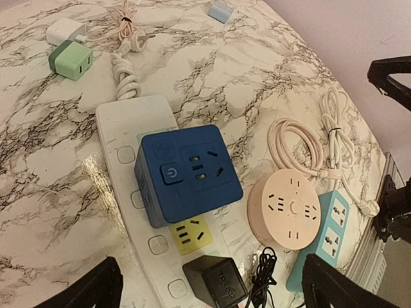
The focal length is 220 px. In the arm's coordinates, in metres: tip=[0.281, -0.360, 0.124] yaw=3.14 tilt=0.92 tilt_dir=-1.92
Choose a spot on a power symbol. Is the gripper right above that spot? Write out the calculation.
Power symbol: at (170, 174)
Going straight down, the gripper lands at: (169, 260)
Error right in the picture: about -0.015 m
Error up in the picture: about 0.055 m
Picture right, in the arm's axes = (cos(yaw), sin(yaw)) = (cos(3.14), sin(3.14)) = (-1.000, 0.002)
Picture up, in the arm's axes = (-sin(yaw), cos(yaw)) = (-0.002, -1.000)
Move = error right * picture right + error up * picture up = -0.015 * (-1.000, 0.002) + 0.055 * (-0.002, -1.000) = (0.015, -0.055) m
New position = tip + move = (0.281, -0.360) + (0.015, -0.055) = (0.296, -0.415) m
Length of the move = sqrt(0.015^2 + (-0.055)^2) = 0.057 m
Lined up (within 0.02 m)? 0.057 >= 0.02, so no
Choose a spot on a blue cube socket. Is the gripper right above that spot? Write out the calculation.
Blue cube socket: at (193, 186)
Going straight down, the gripper lands at: (169, 260)
Error right in the picture: about 0.001 m
Error up in the picture: about 0.050 m
Picture right, in the arm's axes = (cos(yaw), sin(yaw)) = (cos(3.14), sin(3.14)) = (-1.000, 0.002)
Picture up, in the arm's axes = (-sin(yaw), cos(yaw)) = (-0.002, -1.000)
Move = error right * picture right + error up * picture up = 0.001 * (-1.000, 0.002) + 0.050 * (-0.002, -1.000) = (-0.001, -0.050) m
New position = tip + move = (0.281, -0.360) + (-0.001, -0.050) = (0.280, -0.410) m
Length of the move = sqrt((-0.001)^2 + (-0.050)^2) = 0.050 m
Lined up (within 0.02 m)? 0.050 >= 0.02, so no
